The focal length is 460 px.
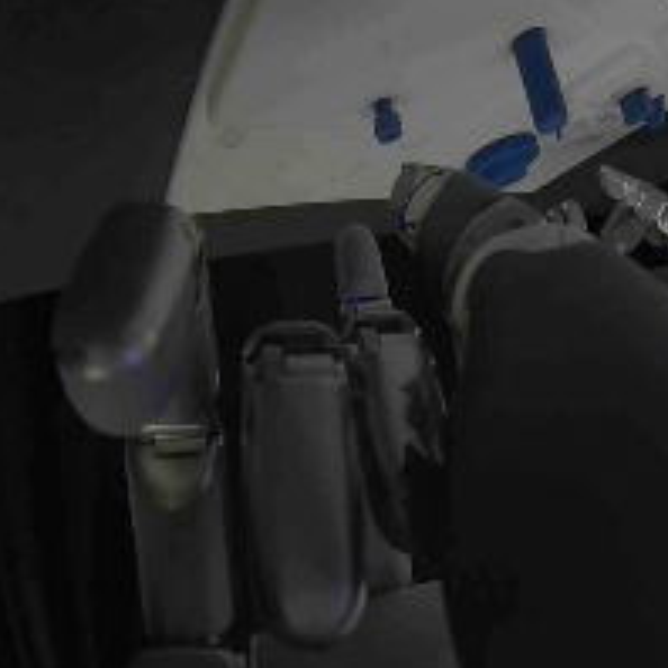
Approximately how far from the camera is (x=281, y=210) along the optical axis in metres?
0.331

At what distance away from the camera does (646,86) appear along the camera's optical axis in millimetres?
247

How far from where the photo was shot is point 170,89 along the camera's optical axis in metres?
0.181

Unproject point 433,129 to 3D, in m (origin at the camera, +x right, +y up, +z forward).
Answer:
(0.053, 0.093, 0.244)

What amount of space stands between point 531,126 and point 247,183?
0.649 ft

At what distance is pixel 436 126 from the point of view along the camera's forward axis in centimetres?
23.8

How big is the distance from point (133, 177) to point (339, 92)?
0.388 feet

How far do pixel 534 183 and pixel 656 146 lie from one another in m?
0.160

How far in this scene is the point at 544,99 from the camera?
16.3 cm

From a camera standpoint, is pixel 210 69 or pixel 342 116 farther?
pixel 342 116

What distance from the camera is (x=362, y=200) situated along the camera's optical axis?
0.359 metres

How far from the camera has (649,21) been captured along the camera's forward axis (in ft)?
0.588

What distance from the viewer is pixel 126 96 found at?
0.175m

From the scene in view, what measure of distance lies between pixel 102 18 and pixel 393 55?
0.355ft

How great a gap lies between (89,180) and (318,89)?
127mm

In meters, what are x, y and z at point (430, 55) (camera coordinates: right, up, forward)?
(0.035, 0.092, 0.171)

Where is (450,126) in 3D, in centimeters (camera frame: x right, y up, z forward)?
(6.3, 9.6, 24.4)

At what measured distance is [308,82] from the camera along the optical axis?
17.0cm

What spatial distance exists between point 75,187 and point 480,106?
0.712ft
